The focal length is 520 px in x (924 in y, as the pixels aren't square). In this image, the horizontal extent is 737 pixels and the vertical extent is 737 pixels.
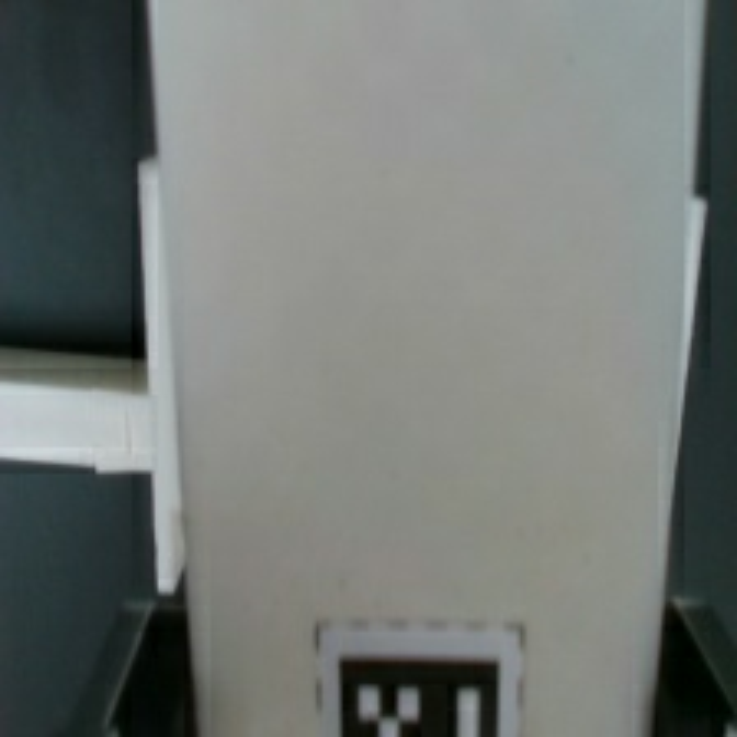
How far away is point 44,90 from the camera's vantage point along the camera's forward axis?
0.769 feet

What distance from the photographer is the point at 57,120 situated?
0.24 meters

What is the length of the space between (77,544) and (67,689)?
4.9 cm

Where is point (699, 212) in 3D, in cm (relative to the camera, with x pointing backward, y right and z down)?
(-24.2, 15.1, -3.9)

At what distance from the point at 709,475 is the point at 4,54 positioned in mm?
351

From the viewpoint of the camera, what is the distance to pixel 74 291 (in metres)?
0.25

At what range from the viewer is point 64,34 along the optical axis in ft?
0.76

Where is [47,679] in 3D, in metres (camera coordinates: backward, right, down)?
(-0.277, -0.174, 0.095)

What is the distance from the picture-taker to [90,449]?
0.741 feet

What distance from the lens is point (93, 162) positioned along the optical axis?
23.9 cm

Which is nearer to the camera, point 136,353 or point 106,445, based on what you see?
point 106,445

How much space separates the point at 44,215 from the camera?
9.54 inches

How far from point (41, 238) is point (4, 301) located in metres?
0.03

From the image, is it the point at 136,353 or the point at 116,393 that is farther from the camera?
the point at 136,353

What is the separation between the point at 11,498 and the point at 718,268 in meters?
0.35

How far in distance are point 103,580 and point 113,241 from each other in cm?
9.9

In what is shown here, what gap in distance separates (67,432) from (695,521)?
299 mm

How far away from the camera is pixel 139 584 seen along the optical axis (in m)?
0.27

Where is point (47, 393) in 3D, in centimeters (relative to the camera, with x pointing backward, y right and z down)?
(-22.3, -14.0, 0.7)

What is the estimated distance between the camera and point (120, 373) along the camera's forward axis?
239 millimetres

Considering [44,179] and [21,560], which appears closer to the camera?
[44,179]
